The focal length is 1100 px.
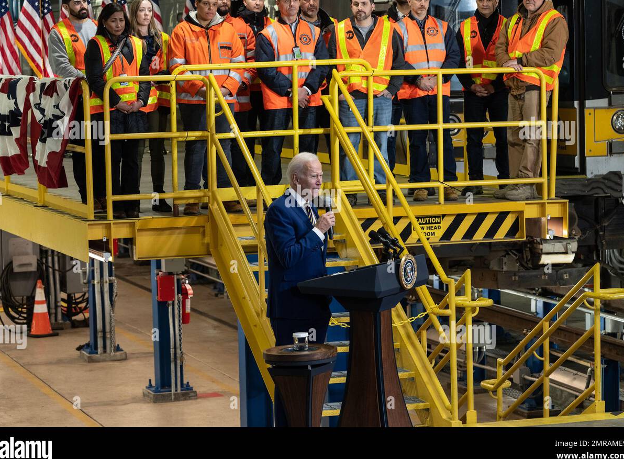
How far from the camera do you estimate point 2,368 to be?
1684 cm

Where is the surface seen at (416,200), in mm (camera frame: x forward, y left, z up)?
(10193, -968, 267)

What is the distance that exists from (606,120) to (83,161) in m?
6.32

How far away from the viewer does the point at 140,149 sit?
9.53 metres

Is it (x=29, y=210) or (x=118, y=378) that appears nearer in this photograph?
(x=29, y=210)

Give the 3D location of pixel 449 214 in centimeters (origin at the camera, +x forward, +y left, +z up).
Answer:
(973, -122, 13)

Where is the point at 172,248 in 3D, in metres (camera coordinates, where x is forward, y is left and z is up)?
(9.04, 1.15, -0.16)

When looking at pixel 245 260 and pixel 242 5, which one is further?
pixel 242 5

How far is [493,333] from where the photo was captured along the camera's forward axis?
1533cm

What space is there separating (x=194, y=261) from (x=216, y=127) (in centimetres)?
1474

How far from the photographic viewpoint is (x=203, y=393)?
15.1 m

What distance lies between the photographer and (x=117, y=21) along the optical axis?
29.7 ft

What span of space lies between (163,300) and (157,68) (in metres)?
5.52

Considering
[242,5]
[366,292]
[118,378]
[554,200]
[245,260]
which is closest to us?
[366,292]

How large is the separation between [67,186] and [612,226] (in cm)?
620

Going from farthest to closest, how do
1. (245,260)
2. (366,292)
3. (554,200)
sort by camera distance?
1. (554,200)
2. (245,260)
3. (366,292)

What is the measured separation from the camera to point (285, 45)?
9749mm

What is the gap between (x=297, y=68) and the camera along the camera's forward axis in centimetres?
936

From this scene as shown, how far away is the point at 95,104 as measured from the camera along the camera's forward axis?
9.14 metres

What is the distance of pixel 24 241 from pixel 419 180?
983cm

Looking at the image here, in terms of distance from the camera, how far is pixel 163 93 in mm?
10268

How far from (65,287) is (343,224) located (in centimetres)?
1075

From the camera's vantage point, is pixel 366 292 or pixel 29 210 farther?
pixel 29 210
